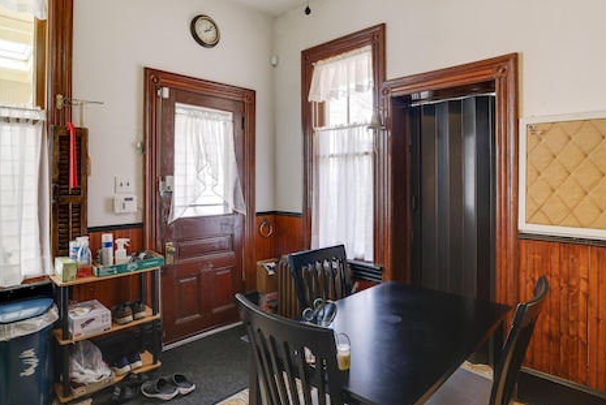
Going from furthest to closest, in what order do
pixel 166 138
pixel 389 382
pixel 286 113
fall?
1. pixel 286 113
2. pixel 166 138
3. pixel 389 382

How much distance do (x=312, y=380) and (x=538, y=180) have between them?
189 cm

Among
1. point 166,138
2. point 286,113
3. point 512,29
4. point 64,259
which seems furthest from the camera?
point 286,113

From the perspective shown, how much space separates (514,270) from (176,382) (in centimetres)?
246

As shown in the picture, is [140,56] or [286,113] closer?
[140,56]

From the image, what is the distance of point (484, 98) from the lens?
2.68m

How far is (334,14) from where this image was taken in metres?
3.42

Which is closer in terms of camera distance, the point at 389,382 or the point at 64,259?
the point at 389,382

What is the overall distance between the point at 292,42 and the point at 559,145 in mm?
2793

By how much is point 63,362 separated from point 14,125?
1.60 metres

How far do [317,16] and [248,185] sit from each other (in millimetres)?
1875

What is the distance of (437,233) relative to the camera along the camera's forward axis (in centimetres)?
306

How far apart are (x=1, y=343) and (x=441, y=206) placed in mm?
3097

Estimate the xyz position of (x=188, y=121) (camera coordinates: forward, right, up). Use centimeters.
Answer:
(344, -105, 76)

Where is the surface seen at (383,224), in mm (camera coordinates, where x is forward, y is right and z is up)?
(3098, 705, -184)

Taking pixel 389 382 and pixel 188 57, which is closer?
pixel 389 382

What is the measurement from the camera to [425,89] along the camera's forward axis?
9.05 feet

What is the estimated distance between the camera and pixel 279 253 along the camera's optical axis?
416 centimetres

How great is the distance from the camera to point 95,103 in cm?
292

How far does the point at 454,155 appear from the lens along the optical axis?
113 inches

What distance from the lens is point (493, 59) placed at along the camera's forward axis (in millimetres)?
2364

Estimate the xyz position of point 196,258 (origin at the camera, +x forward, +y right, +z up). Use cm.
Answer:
(355, -99, -52)

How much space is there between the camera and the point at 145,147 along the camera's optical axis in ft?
10.4
